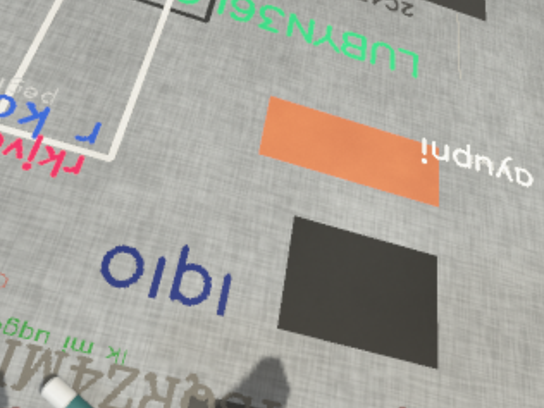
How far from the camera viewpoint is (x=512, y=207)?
0.296m

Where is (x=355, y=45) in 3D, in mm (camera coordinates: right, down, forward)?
(50, -95, 322)

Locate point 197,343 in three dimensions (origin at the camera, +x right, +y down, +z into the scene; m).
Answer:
(-0.030, 0.056, 0.213)

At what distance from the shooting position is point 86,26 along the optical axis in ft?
0.892

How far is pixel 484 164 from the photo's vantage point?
0.306 metres

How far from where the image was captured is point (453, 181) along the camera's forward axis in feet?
0.962

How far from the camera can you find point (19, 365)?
0.190 meters

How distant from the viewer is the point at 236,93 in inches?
10.99

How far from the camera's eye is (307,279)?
0.788 feet

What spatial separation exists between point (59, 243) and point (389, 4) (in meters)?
0.258

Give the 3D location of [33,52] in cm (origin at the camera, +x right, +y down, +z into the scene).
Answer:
(-11.7, -7.4, 25.5)

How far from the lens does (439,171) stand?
0.294 meters

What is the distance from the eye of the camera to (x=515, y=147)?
0.320 m
